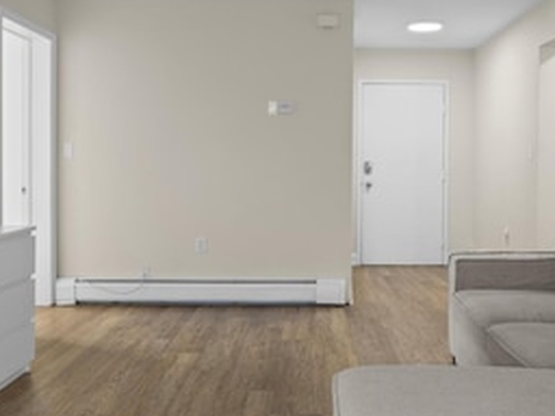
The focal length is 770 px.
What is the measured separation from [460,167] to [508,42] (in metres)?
1.92

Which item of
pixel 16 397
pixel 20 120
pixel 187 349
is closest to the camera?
pixel 16 397

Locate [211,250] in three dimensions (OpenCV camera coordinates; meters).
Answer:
(-0.50, 0.32, 6.02)

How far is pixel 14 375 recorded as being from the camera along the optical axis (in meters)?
3.87

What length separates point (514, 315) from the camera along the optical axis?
322 cm

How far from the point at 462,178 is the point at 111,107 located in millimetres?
4103

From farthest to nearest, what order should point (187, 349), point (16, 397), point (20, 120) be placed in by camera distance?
point (20, 120), point (187, 349), point (16, 397)

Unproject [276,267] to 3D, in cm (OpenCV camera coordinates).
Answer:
(0, 46, 600)

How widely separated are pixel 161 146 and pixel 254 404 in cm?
291

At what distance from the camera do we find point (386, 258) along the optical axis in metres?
8.41

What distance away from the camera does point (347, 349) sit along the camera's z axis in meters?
4.55

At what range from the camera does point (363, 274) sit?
7.80 metres

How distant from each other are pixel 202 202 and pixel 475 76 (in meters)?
3.75

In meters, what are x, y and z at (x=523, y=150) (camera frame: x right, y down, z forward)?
(2.08, -0.49, 6.31)

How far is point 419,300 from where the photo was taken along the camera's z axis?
6242 mm

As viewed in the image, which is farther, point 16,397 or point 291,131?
point 291,131

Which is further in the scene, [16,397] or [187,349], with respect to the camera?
[187,349]

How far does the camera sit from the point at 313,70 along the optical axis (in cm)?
586

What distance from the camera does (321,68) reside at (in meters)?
5.85

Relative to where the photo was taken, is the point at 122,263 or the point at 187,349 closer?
the point at 187,349

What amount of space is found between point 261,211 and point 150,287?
1.03 metres

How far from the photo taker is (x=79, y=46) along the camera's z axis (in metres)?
5.98

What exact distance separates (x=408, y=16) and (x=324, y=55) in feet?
3.40
